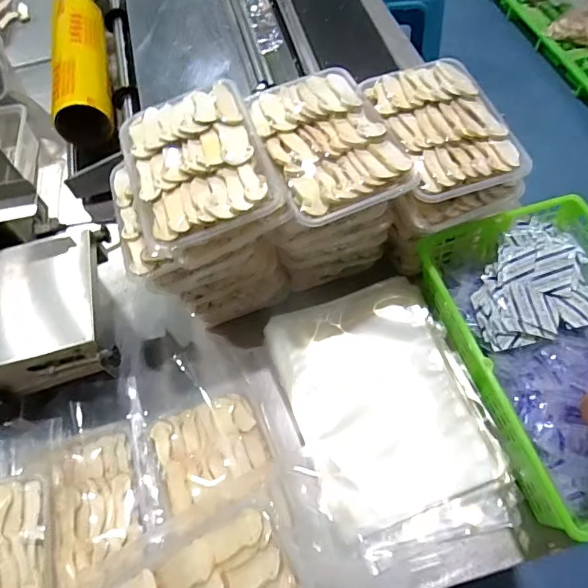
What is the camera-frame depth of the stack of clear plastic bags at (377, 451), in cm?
54.6
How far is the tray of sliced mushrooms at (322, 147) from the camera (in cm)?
49.0
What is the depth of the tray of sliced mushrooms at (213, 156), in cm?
47.0
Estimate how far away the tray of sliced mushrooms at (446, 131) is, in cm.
52.1
